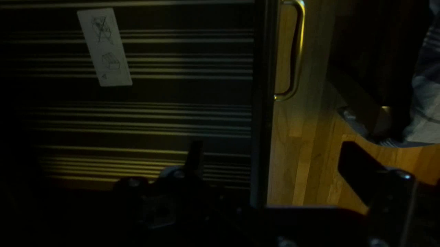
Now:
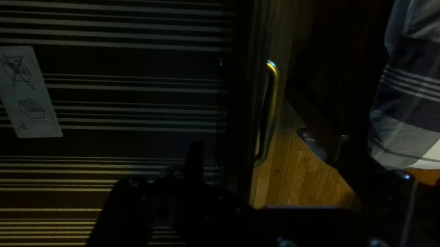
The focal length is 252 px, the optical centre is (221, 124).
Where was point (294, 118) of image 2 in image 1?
[336, 100]
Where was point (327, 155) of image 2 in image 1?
[368, 131]
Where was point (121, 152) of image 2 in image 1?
[175, 98]
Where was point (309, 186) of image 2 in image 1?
hidden
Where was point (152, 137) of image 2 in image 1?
[199, 83]
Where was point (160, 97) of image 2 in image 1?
[206, 47]
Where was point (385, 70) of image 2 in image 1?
[428, 33]
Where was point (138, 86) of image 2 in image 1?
[189, 38]
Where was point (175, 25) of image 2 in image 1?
out of view
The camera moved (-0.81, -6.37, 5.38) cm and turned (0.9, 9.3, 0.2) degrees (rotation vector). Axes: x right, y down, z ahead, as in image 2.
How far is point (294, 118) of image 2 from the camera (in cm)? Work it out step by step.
Same point in image 1: (336, 100)
Lens distortion: small
With the camera's turn undone = (336, 100) rotated by (-0.9, -9.3, -0.2) degrees = (289, 105)
Shift in y = 105 − 118 = -13 px
Pixels from centre = 105 − 124 = -19 px
Depth = (focal length × move down − pixels from centre × move ahead) ÷ shift = (252 × (-6.37) − (-19) × 5.38) ÷ (-13) = (-1605.24 − (-102.22)) ÷ (-13) = -1503.02 ÷ (-13) = 115.6 cm
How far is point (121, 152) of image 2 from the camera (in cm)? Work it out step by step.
Same point in image 1: (175, 98)
Lens distortion: small
With the camera's turn undone = (175, 98) rotated by (-0.9, -9.3, -0.2) degrees = (131, 101)
Shift in y = 101 − 152 = -51 px
Pixels from centre = 101 − 124 = -23 px
Depth = (focal length × move down − pixels from centre × move ahead) ÷ shift = (252 × (-6.37) − (-23) × 5.38) ÷ (-51) = (-1605.24 − (-123.74)) ÷ (-51) = -1481.5 ÷ (-51) = 29.0 cm
